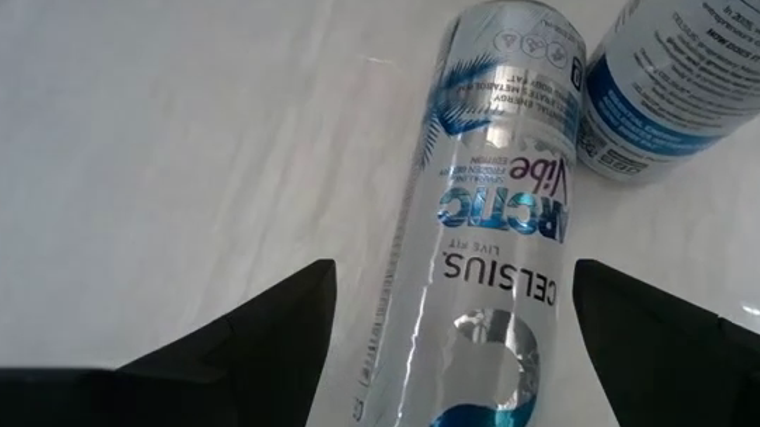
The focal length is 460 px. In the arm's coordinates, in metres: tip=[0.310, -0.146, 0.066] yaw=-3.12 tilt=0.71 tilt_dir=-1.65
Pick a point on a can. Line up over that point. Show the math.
Can: pixel (460, 342)
Spot straight below the gripper: (442, 288)
Error right in the picture ≈ 0.005 m
Error up in the picture ≈ -0.014 m
Picture right, in the arm's axes = (cos(yaw), sin(yaw)) = (cos(-3.12), sin(-3.12)) = (-1.000, -0.022)
Picture up, in the arm's axes = (-sin(yaw), cos(yaw)) = (0.022, -1.000)
Move = error right × picture right + error up × picture up = 0.005 × (-1.000, -0.022) + (-0.014) × (0.022, -1.000) = (-0.005, 0.014) m
Target = tip + move = (0.310, -0.146) + (-0.005, 0.014) = (0.305, -0.132) m
Length of the move = √((-0.005)² + 0.014²) = 0.015 m
Lined up already (within 0.02 m)? 0.015 < 0.02, so yes
